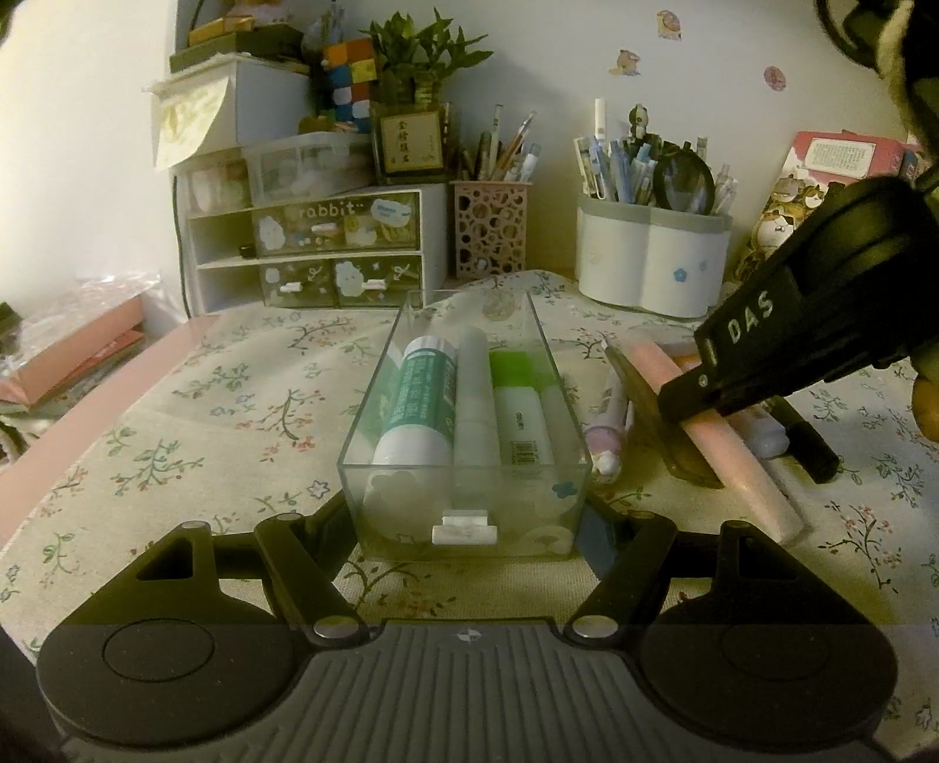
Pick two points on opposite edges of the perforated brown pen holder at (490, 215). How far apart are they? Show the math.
True span ≈ 6.7 cm
Edges: (455, 230), (526, 230)
Span in the image = 526 - 455 = 71 px
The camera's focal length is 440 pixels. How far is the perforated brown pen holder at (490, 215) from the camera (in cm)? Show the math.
Distance = focal length × true span / span in the image = 440 × 6.7 / 71 = 41.5 cm
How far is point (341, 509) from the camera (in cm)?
12.1
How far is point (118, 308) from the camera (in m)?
0.415
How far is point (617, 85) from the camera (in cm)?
35.4
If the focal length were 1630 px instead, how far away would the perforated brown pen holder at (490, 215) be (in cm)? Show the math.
Distance = focal length × true span / span in the image = 1630 × 6.7 / 71 = 153.8 cm
